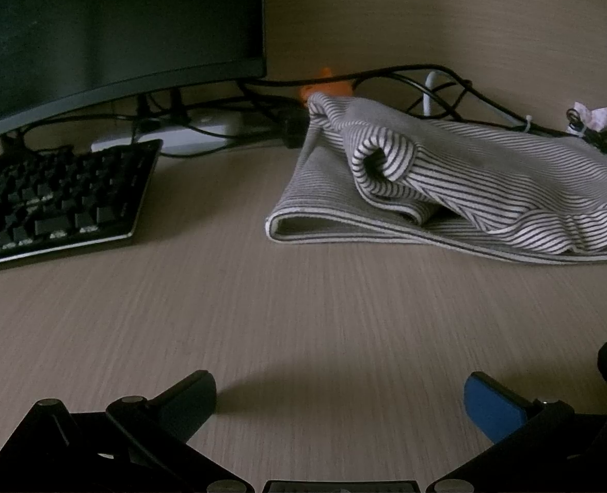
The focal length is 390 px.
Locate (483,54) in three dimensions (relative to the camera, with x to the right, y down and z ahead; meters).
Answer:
(0.207, -0.237, 0.389)

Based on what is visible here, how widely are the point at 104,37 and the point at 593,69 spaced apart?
565mm

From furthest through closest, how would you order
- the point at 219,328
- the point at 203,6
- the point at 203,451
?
the point at 203,6 > the point at 219,328 > the point at 203,451

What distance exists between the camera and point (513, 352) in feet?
0.512

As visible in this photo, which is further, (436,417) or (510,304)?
(510,304)

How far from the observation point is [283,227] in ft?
0.784

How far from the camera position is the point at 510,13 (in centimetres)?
35.5

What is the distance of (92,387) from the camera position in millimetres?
152

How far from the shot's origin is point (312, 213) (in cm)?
21.5

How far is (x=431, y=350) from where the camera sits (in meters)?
0.162

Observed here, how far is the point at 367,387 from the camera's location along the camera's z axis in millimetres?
148

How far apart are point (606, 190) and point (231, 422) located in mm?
300

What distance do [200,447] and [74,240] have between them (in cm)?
17.9

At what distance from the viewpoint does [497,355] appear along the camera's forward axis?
0.512ft

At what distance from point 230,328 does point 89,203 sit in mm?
153

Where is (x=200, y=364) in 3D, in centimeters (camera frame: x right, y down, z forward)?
(-4.7, 5.1, 16.3)

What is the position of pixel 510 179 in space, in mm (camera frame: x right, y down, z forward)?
(127, -44, 214)

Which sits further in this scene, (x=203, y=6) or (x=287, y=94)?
(x=287, y=94)

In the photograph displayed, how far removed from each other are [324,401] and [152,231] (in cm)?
18.2

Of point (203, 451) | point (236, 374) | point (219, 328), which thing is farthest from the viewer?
point (219, 328)

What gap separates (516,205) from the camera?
20.5 cm

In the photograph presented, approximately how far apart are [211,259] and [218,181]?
0.118 metres
